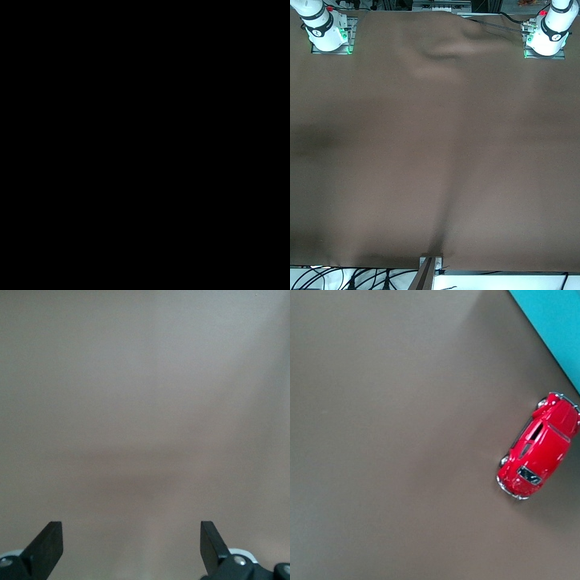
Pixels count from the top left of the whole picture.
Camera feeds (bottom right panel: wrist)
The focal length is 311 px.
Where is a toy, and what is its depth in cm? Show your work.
Position in the image: (540, 445)
Edge pixels: (509, 493), (570, 401)
Size in pixels = sqrt((570 - 509)**2 + (493 - 401)**2) = 110 px
Actual size ~ 9.3 cm
Depth = focal length * actual size / size in pixels = 311 * 9.3 / 110 = 26.3 cm
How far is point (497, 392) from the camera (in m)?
0.268
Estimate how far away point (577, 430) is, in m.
0.263
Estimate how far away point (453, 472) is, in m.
0.269
